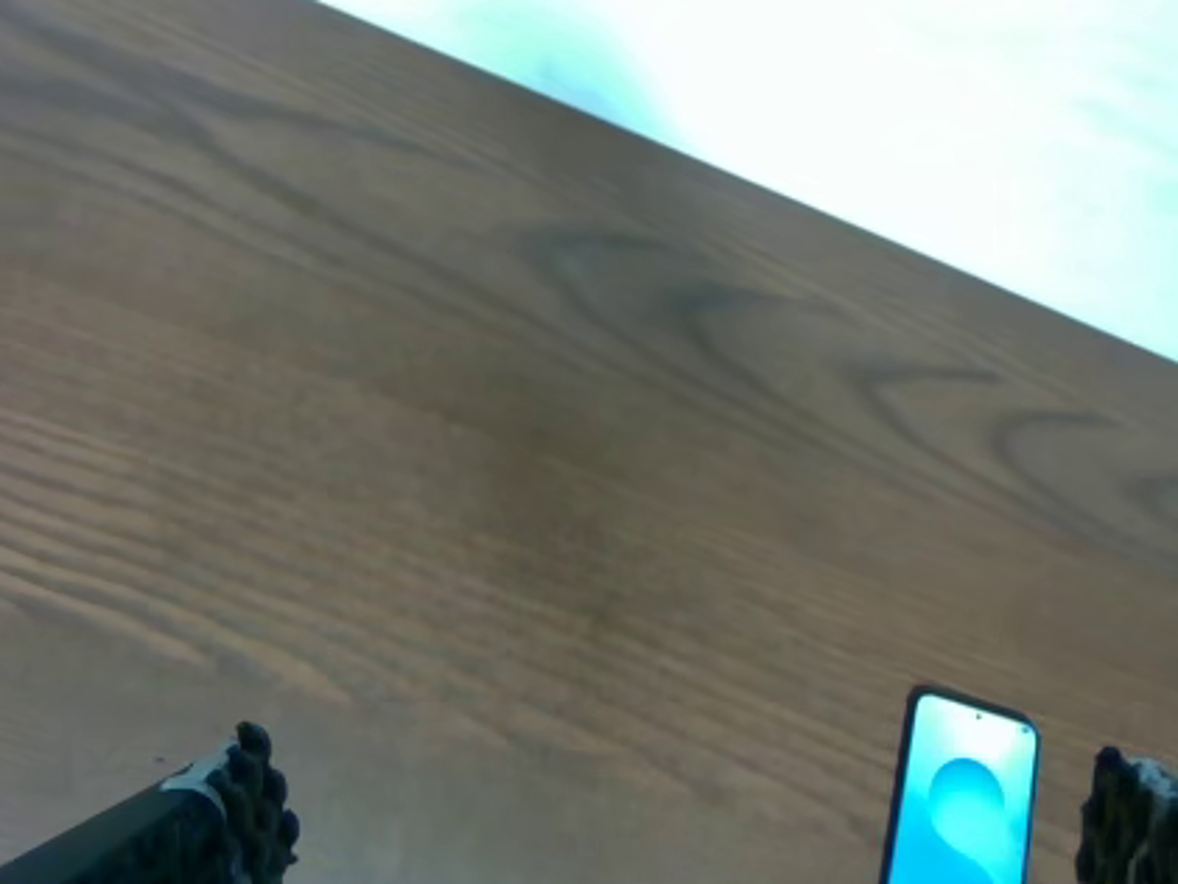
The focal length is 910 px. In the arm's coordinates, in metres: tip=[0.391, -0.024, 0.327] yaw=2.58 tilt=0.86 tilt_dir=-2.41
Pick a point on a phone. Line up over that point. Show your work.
Phone: pixel (969, 753)
Going straight down, the gripper lands at: (450, 826)
Gap right in the image ≈ 0.257 m
Gap up in the image ≈ 0.037 m
Image right, in the arm's axes = (cos(yaw), sin(yaw)) = (cos(2.58), sin(2.58)) = (-0.846, 0.533)
Image up, in the arm's axes = (-sin(yaw), cos(yaw)) = (-0.533, -0.846)
Move = gap right × image right + gap up × image up = 0.257 × (-0.846, 0.533) + 0.037 × (-0.533, -0.846) = (-0.237, 0.106) m
New position = tip + move = (0.391, -0.024) + (-0.237, 0.106) = (0.154, 0.082) m
Distance to move = √((-0.237)² + 0.106²) = 0.260 m
Lined up to begin with (within 0.02 m)? 0.260 ≥ 0.02, so no
